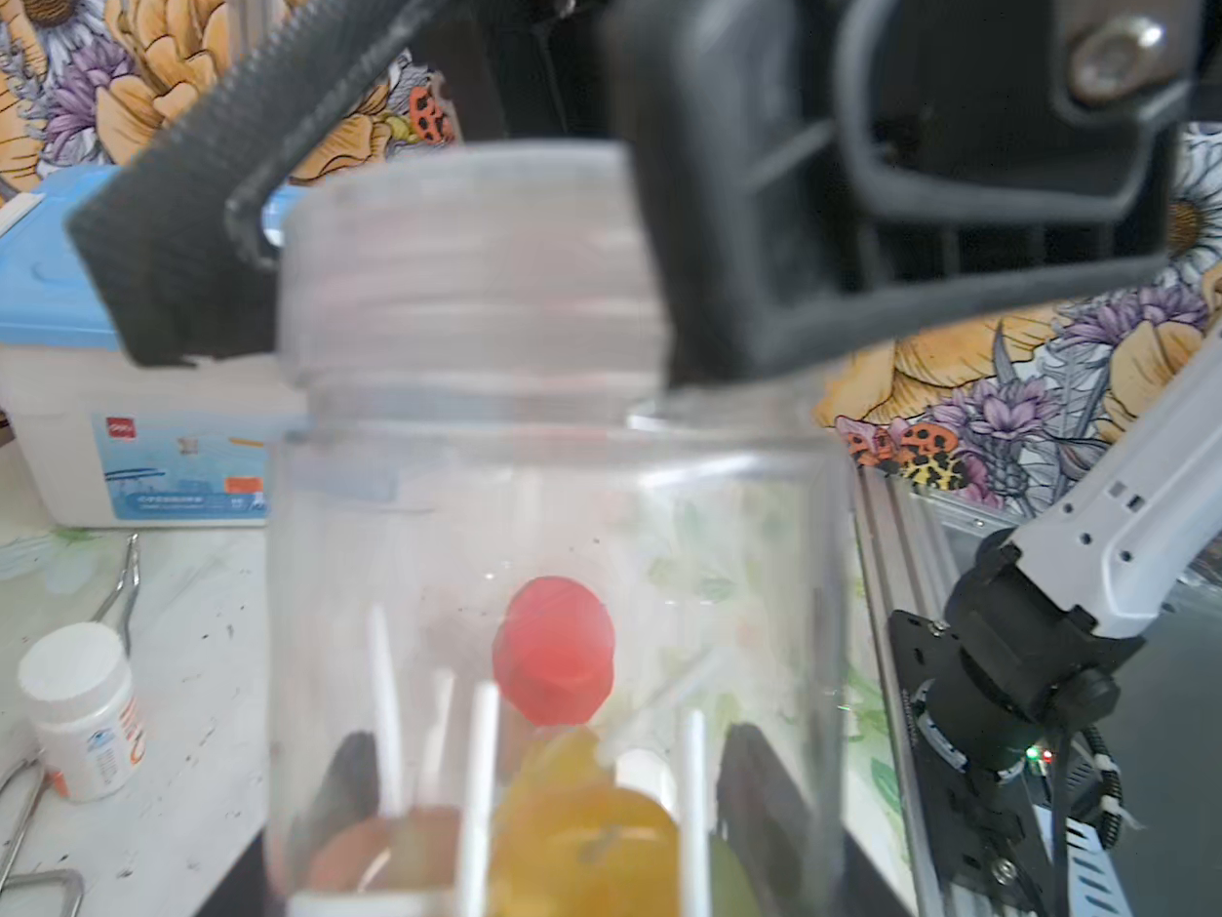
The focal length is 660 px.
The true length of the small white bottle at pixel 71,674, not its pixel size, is 9.0cm.
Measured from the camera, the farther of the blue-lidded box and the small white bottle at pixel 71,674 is the blue-lidded box.
